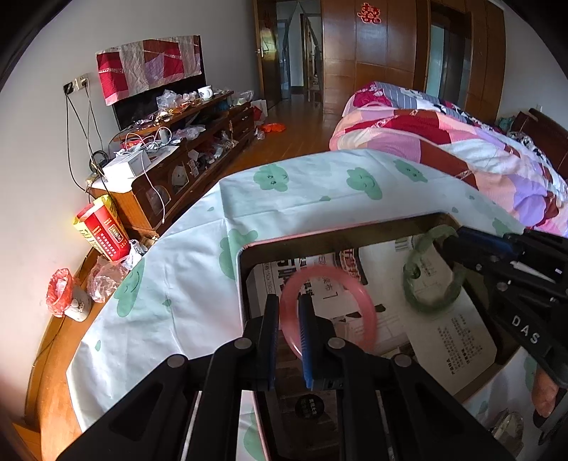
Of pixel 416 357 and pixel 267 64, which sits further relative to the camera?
pixel 267 64

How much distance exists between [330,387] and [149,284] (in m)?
0.173

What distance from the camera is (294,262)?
17.7 cm

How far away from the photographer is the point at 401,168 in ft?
0.945

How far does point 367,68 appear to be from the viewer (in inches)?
75.67

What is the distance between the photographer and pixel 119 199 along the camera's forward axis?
832mm

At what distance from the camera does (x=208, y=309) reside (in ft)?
0.515

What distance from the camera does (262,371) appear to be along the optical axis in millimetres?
67

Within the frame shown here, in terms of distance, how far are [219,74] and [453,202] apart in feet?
7.363

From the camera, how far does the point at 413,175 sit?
0.906 ft

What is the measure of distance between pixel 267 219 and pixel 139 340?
0.167 metres

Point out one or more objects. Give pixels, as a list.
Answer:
- pink bangle (328, 312)
- box (245, 270)

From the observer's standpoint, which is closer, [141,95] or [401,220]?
[401,220]

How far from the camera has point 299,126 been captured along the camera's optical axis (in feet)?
7.239

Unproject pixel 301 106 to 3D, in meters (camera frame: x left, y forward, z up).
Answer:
(-0.235, 2.951, 2.168)

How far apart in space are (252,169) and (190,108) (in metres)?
1.093

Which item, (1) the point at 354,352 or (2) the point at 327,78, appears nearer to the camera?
(1) the point at 354,352

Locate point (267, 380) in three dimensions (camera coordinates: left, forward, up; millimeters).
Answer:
(7, 65, -47)
